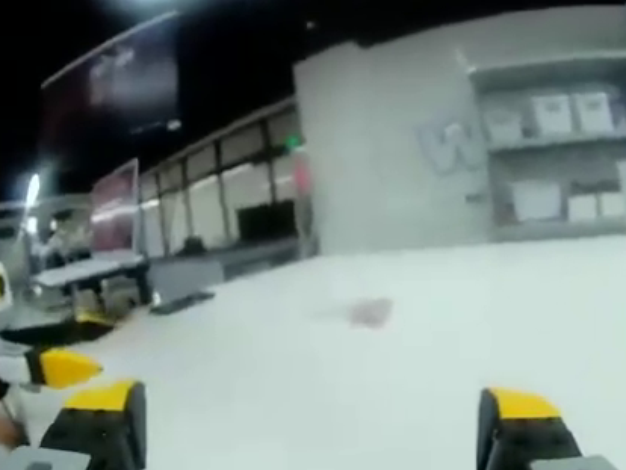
> Is the spot at pixel (328, 392) at less than 0.4 m from the camera? True or false?
true
> The spot at pixel (268, 127) or the spot at pixel (405, 89): which one is farther away from the camera?
spot at pixel (268, 127)
> Check which of the spot at pixel (529, 177) and the spot at pixel (398, 97) is farther from the camera.
spot at pixel (398, 97)
> How far off is the spot at pixel (531, 83) from whoever took this picture? In meters, please. Roughly is fine. Leave out the unit.
2.0
